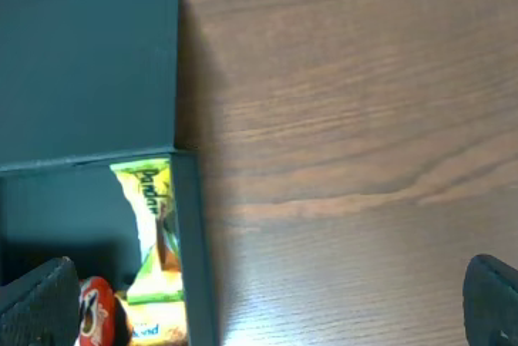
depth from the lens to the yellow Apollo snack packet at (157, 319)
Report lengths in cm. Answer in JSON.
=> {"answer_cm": 37.5}
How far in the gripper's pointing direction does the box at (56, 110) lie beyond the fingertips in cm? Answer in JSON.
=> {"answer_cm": 26.1}
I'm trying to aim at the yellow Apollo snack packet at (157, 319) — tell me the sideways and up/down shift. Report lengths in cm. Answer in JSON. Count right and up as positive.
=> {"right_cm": -8.9, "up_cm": -23.0}
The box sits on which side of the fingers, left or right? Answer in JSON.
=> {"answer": "left"}
